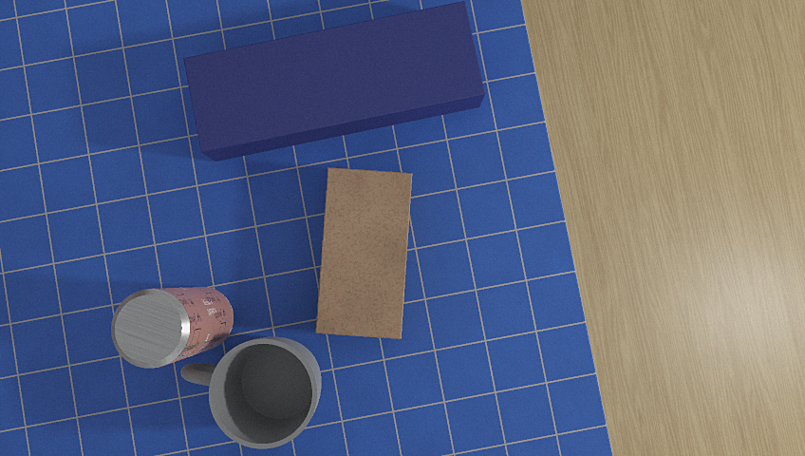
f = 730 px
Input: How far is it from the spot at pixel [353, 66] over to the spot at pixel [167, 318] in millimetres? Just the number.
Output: 246
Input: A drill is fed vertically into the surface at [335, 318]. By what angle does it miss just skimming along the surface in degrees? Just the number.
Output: 90
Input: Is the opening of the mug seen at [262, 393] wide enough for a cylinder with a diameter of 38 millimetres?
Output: Yes
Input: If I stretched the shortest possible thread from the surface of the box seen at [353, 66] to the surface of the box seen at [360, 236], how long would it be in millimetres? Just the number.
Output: 30
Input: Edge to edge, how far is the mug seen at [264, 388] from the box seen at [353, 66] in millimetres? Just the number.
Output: 154
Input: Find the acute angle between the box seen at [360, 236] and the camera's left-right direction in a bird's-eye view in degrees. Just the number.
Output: 86
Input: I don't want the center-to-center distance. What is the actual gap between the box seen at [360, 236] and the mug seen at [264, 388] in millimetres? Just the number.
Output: 15
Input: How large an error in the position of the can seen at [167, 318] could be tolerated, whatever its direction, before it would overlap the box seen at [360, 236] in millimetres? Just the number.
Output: 73
